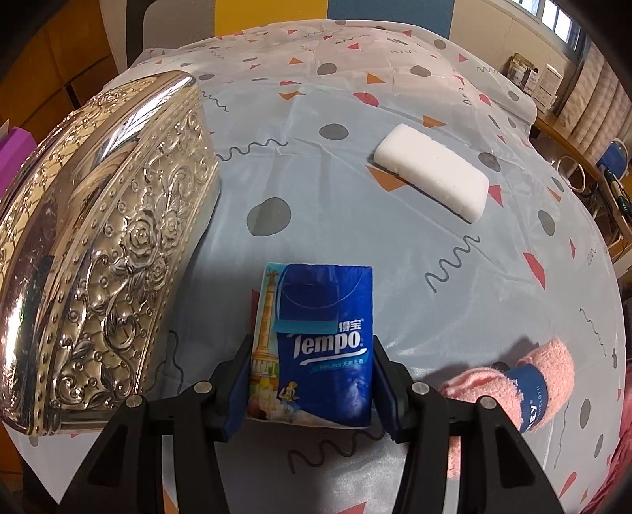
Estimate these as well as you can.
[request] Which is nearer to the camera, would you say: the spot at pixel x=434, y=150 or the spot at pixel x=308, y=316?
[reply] the spot at pixel x=308, y=316
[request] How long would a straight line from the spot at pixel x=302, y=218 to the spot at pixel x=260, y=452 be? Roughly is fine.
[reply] approx. 15 cm
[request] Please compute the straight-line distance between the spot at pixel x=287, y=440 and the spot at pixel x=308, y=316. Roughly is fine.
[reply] approx. 7 cm
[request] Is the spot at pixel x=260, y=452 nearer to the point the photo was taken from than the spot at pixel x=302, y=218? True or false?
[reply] true
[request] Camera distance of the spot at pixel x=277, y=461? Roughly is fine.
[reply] approx. 10 cm
